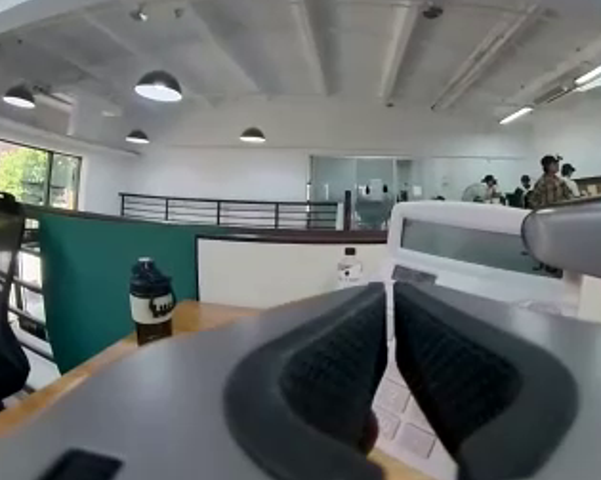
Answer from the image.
Tell me the distance between the spot at [186, 324] and the calculator at [470, 233]. Use feet.
2.7 feet

Looking at this photo, would you say the spot at [495, 122] is nearer to the camera than the spot at [500, 218]?
nope

